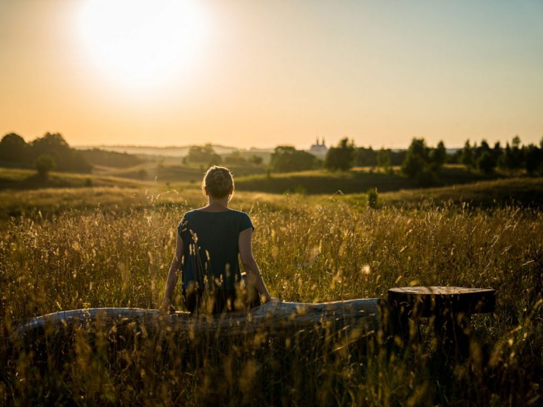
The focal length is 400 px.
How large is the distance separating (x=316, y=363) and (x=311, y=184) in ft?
187

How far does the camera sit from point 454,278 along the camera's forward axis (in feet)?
17.4

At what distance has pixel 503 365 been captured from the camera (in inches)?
123

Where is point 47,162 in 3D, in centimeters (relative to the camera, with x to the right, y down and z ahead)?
(-2861, -523, 5097)

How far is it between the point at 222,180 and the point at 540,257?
4.25 meters

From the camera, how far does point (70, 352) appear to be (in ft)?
11.0

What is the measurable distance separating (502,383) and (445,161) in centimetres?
7693

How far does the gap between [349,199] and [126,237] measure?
71.4 feet

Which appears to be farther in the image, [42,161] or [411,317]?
[42,161]

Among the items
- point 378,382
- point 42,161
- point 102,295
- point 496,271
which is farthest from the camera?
point 42,161

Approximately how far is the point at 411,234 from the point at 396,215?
1731 mm

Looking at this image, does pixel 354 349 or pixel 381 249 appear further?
pixel 381 249

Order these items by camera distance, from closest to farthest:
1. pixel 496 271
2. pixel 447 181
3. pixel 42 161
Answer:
pixel 496 271
pixel 42 161
pixel 447 181

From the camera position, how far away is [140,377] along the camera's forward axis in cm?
319

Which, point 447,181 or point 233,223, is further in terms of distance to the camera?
point 447,181

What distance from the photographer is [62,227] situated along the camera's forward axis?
6794 mm

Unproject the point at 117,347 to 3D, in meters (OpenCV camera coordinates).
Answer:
(-1.37, 1.28, 3.56)

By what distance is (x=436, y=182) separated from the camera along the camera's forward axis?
187 ft

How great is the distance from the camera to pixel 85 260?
5437 mm

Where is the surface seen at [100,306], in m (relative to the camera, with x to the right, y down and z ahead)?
(-1.90, 1.14, 4.44)

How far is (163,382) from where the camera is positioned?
2.88 m

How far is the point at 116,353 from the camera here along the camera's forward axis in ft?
11.4

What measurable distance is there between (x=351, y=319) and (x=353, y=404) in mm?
811
